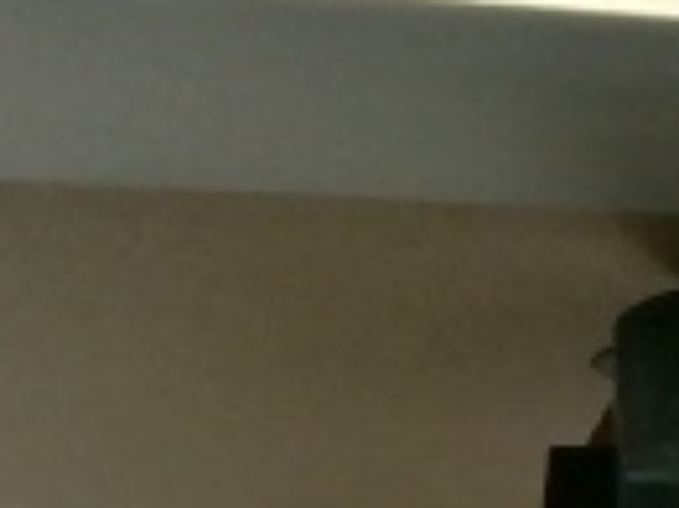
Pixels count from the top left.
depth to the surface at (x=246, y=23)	66 millimeters
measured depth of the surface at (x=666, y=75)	66 millimeters
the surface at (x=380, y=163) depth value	77 millimeters
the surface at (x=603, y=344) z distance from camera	139 millimeters
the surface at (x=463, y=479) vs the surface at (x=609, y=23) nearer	the surface at (x=609, y=23)
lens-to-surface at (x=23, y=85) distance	73 millimeters
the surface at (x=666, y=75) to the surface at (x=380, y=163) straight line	21 millimeters
